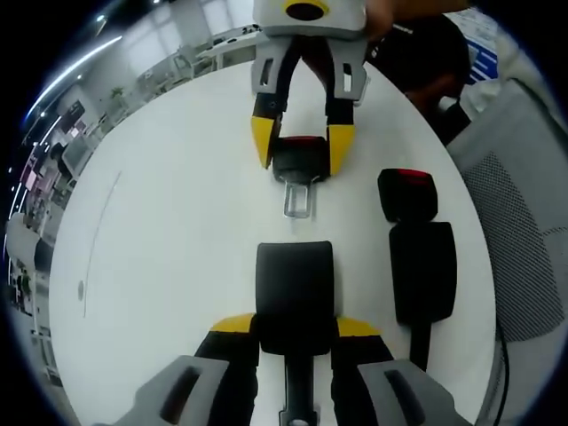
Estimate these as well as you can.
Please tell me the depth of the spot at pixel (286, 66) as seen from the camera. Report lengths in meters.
0.124 m.
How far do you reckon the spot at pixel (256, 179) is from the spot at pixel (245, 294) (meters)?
0.111 m.
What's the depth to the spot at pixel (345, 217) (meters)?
0.158 m.
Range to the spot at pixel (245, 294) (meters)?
0.141 m.
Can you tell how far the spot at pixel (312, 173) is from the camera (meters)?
0.159 m.
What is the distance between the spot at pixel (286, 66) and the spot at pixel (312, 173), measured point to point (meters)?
0.106 m.
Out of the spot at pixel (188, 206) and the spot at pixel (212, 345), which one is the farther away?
The spot at pixel (188, 206).
